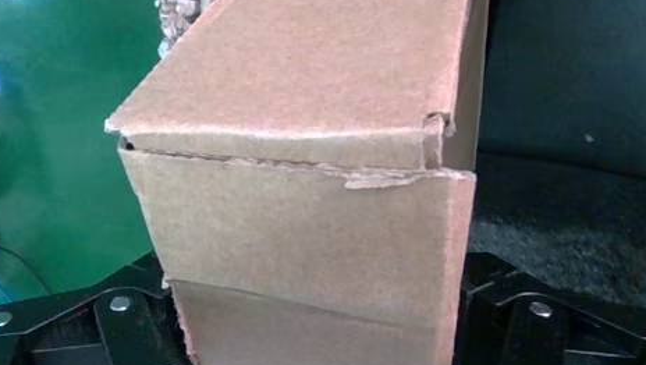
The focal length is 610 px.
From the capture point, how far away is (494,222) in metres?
0.329

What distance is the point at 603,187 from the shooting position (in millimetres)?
364

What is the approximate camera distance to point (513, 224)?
0.326 metres

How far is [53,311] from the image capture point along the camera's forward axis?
117mm

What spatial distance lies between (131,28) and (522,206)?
3.460ft

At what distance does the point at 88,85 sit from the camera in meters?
1.337

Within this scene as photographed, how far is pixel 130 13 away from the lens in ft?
3.938

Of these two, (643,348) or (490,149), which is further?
(490,149)

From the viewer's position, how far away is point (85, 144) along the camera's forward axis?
1425 millimetres

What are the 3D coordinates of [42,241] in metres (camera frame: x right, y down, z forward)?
(-0.802, 0.169, 1.670)

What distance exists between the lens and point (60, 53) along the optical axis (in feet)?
4.348

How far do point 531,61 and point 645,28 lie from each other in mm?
60

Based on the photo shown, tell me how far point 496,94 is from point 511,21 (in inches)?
1.79

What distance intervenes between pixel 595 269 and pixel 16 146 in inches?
60.99

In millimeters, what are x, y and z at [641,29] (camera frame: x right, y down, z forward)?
(172, -82, 343)

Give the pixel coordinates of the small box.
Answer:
(316,149)

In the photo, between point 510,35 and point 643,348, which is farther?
point 510,35
